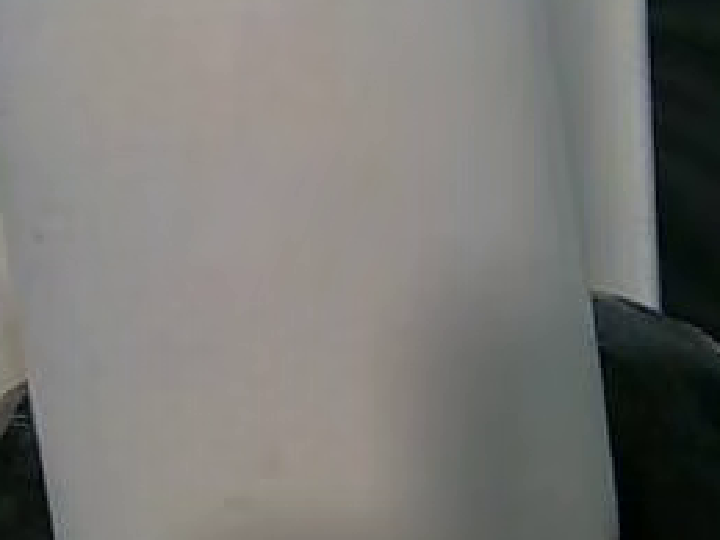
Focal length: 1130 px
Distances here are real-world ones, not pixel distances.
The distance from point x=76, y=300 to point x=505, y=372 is 2.4 cm.
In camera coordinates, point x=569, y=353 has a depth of 6.6 cm.
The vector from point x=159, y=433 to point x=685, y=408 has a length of 3.2 cm.
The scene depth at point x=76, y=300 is 6.1 cm.
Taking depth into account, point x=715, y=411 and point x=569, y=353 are 1.0 cm apart.
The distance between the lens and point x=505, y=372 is 6.2 cm.
